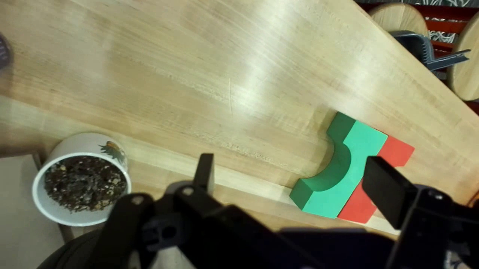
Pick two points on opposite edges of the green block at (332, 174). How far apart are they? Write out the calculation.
Real span ≈ 14.8 cm
Edges: (310, 213), (363, 123)
Apparent span = √((363 − 310)² + (213 − 123)²) = 104 px
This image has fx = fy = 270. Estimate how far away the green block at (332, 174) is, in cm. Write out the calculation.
Distance = focal length × real span / apparent span = 270 × 14.8 / 104 = 38.4 cm
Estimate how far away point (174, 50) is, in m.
0.29
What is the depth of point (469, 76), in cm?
93.1
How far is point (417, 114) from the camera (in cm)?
45.6
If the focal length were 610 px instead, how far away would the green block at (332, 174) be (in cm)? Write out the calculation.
Distance = focal length × real span / apparent span = 610 × 14.8 / 104 = 86.8 cm
